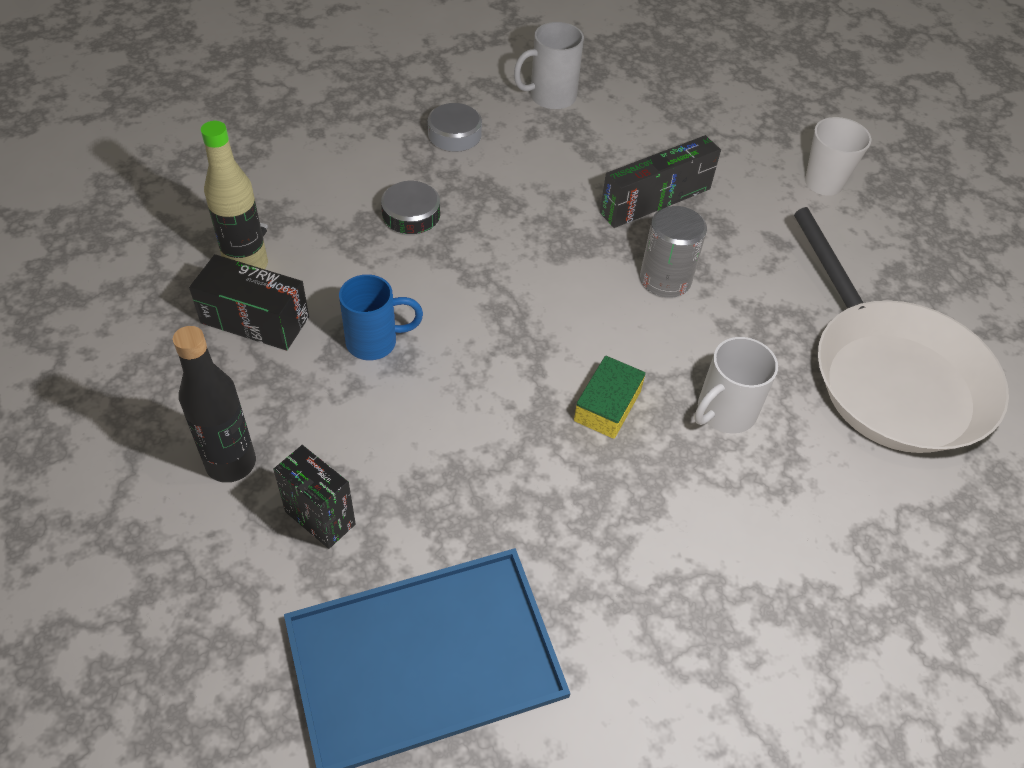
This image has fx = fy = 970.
the bottle seen at <212, 410> depth estimate: 103 cm
the box seen at <659, 181> to the bottle seen at <212, 410> dist: 73 cm
depth of the sponge seen at <609, 396>: 119 cm
farther of the box seen at <659, 181> and the mug seen at <375, 325>: the box
point <214, 295> distance from lens: 122 cm
point <807, 221> depth value: 136 cm
point <163, 507> distance from lens: 111 cm
